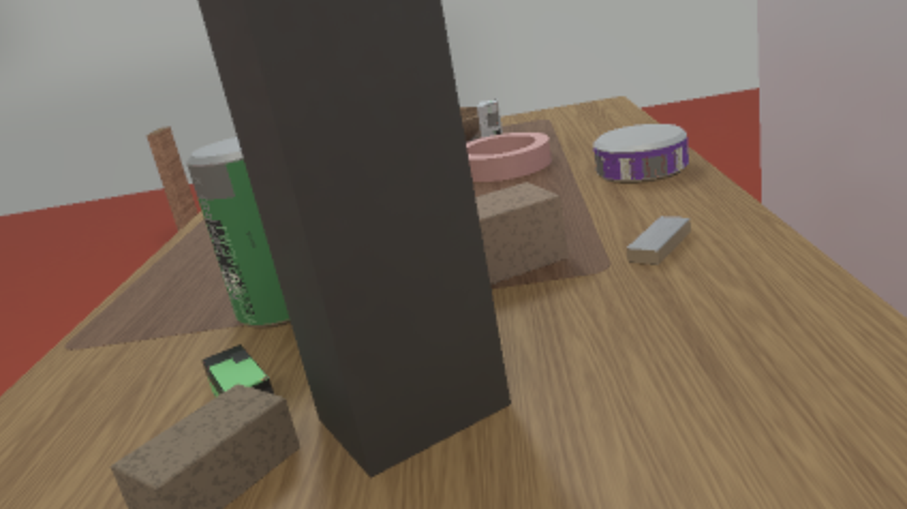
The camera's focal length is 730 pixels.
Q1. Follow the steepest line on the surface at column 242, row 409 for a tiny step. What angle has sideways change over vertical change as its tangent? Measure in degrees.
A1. 89

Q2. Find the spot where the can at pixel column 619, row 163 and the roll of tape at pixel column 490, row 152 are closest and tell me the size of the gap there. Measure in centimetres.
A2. 6.6

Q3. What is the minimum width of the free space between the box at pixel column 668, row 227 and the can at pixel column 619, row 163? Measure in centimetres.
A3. 11.7

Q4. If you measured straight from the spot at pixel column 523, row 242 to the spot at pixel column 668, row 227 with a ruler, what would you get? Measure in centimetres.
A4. 10.5

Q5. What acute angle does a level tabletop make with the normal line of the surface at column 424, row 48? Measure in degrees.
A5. 0

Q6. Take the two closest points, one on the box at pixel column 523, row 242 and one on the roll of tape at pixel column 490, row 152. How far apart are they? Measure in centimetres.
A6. 18.4

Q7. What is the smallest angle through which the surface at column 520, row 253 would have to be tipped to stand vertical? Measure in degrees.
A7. 0

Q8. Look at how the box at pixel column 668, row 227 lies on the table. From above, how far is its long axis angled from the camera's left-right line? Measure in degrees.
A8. 53

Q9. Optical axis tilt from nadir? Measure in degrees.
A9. 69

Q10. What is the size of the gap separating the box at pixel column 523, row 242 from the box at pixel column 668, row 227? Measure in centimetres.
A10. 4.4

